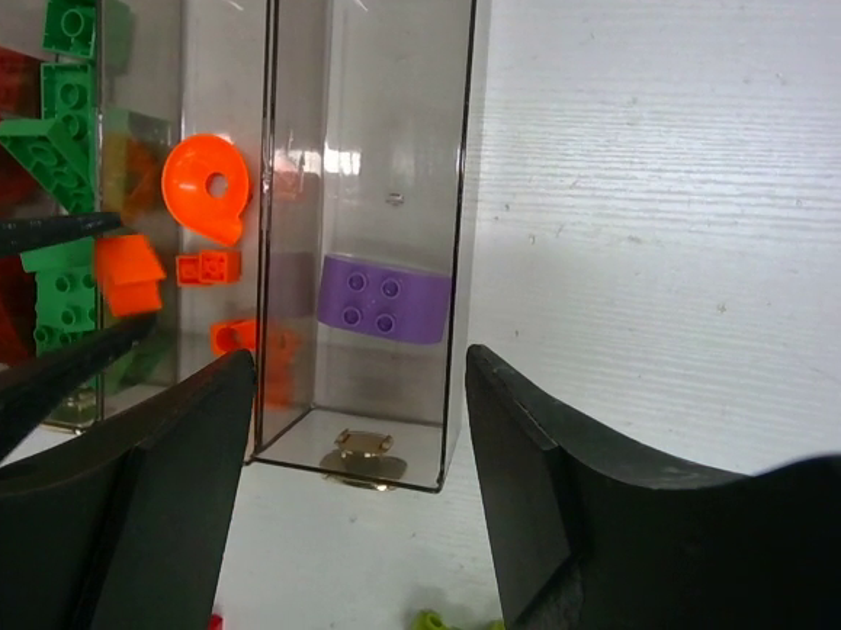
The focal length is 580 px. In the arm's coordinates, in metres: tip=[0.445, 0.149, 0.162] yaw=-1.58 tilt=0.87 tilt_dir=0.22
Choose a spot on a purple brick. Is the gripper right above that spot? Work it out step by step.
Purple brick: pixel (400, 304)
Where the gripper would land: (433, 319)
Gap right in the image ≈ -0.014 m
Gap up in the image ≈ 0.007 m
Image right, in the arm's axes = (cos(yaw), sin(yaw)) = (cos(-1.58), sin(-1.58)) = (-0.009, -1.000)
Image up, in the arm's axes = (-sin(yaw), cos(yaw)) = (1.000, -0.009)
Move = gap right × image right + gap up × image up = -0.014 × (-0.009, -1.000) + 0.007 × (1.000, -0.009) = (0.007, 0.014) m
Goal = tip + move = (0.445, 0.149) + (0.007, 0.014) = (0.452, 0.163) m
Length of the move = √(0.007² + 0.014²) = 0.016 m
Lined up (within 0.02 m)? 0.016 < 0.02, so yes
